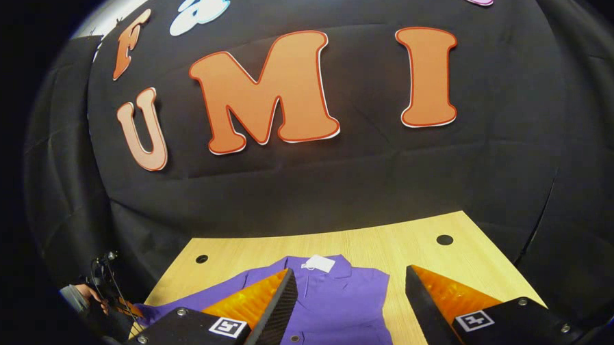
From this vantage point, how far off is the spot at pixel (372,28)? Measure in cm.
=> Roughly 38.3 cm
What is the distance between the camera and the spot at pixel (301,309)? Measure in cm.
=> Roughly 40.3 cm
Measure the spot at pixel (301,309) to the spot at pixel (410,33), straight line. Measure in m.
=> Roughly 0.756 m
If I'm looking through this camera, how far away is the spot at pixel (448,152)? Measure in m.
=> Roughly 0.520 m
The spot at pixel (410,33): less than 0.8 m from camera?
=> Yes
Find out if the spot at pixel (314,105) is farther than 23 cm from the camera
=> Yes
